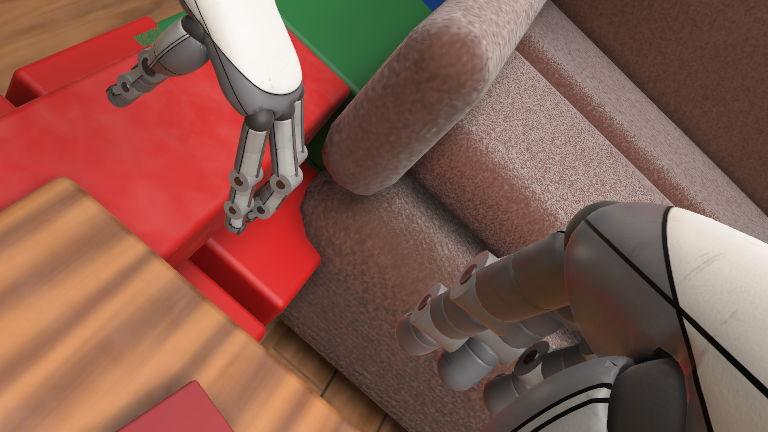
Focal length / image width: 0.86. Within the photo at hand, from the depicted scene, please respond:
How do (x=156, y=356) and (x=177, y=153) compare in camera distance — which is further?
(x=177, y=153)

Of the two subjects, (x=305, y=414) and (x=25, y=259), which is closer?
(x=25, y=259)

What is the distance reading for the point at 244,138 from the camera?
16.76 inches

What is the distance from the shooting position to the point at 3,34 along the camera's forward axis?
126.7 cm

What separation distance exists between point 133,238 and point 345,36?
62.8cm

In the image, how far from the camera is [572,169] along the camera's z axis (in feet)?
4.07

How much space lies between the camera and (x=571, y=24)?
174.2cm

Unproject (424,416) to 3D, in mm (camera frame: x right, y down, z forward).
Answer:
(71, 353, 1175)

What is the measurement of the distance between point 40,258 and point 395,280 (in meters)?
0.58

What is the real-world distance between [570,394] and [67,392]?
545mm

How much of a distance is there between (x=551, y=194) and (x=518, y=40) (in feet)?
0.89

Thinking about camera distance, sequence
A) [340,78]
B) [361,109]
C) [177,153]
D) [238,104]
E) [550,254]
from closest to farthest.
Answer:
[550,254] < [238,104] < [177,153] < [361,109] < [340,78]

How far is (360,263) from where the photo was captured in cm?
106.6

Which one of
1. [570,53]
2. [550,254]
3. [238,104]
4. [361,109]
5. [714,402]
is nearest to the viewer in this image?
[714,402]

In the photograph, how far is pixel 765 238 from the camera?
1.71m

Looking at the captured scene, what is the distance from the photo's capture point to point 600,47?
5.793 feet

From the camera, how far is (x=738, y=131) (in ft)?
5.74

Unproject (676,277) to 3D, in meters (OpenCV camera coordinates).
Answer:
(0.040, 0.009, 0.092)

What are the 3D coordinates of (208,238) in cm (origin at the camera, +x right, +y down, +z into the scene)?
(-24.6, 3.2, 93.6)

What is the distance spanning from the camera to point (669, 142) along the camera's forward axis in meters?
1.68

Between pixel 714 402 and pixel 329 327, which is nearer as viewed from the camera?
pixel 714 402

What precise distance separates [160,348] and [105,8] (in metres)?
1.12

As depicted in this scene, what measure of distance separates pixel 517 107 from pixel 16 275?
3.011ft
